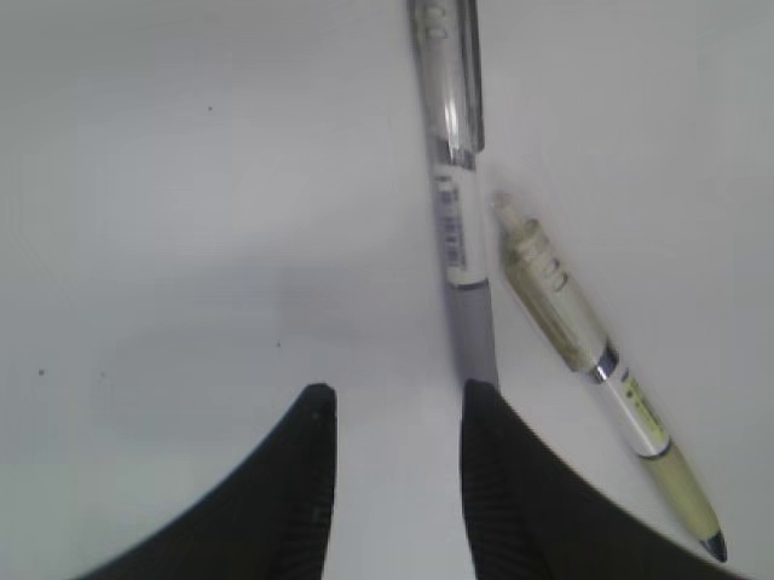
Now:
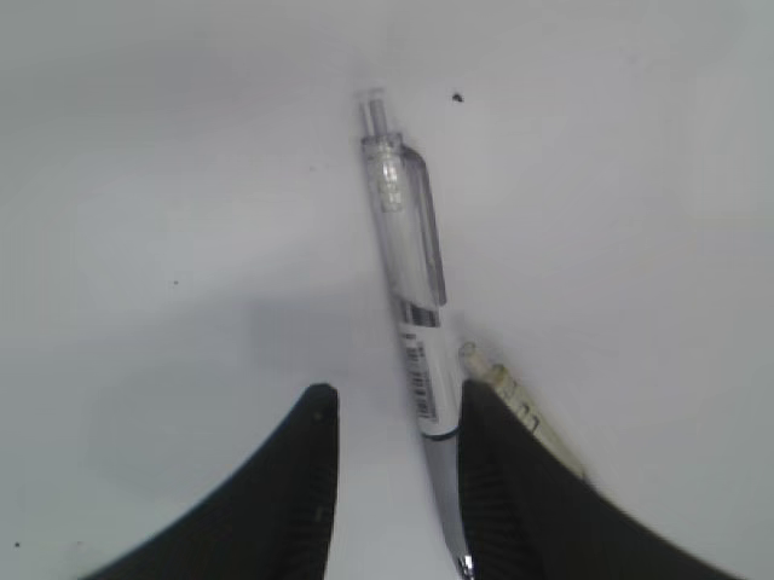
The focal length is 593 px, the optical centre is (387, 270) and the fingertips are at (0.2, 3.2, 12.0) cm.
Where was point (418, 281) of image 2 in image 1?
[457, 117]
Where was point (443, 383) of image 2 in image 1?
[475, 230]
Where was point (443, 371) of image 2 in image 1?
[475, 217]
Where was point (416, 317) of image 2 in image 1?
[452, 157]
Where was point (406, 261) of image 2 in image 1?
[447, 95]
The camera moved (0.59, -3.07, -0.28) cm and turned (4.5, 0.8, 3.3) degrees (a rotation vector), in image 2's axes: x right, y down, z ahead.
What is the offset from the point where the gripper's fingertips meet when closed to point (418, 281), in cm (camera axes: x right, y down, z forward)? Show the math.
Same point in image 1: (457, 117)
Lens distortion: small
Corrected for the turn = (457, 117) rotated by (-4.5, -0.8, -3.3) degrees = (440, 163)
Parallax in y = 163 - 281 = -118 px
Pixels from centre = 163 - 270 = -107 px
Depth = (focal length · move down - pixels from centre · move ahead) / parallax = (593 · (-3.07) - (-107) · (-0.28)) / (-118) = (-1820.51 - 29.96) / (-118) = -1850.47 / (-118) = 15.7 cm
Right of the camera = (x - centre x) · depth / focal length = (418 - 387) · 15.7 / 593 = 0.8 cm
Down from the camera = (y - centre y) · depth / focal length = (281 - 270) · 15.7 / 593 = 0.3 cm
From the fingertips = (right, down, depth) - fingertips = (0.8, 0.3, 15.7) - (0.2, 3.2, 12.0) = (0.6, -2.9, 3.7) cm
Would the fingertips close on that exact spot? no
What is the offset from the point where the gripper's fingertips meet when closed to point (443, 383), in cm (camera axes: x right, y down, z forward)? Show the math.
Same point in image 1: (475, 230)
Lens distortion: small
Corrected for the turn = (475, 230) rotated by (-4.5, -0.8, -3.3) degrees = (465, 272)
Parallax in y = 272 - 383 = -111 px
Pixels from centre = 272 - 270 = 2 px
Depth = (focal length · move down - pixels from centre · move ahead) / parallax = (593 · (-3.07) - 2 · (-0.28)) / (-111) = (-1820.51 - (-0.56)) / (-111) = -1819.95 / (-111) = 16.4 cm
Right of the camera = (x - centre x) · depth / focal length = (443 - 387) · 16.4 / 593 = 1.5 cm
Down from the camera = (y - centre y) · depth / focal length = (383 - 270) · 16.4 / 593 = 3.1 cm
From the fingertips = (right, down, depth) - fingertips = (1.5, 3.1, 16.4) - (0.2, 3.2, 12.0) = (1.3, -0.1, 4.4) cm
Would the fingertips close on that exact spot? no
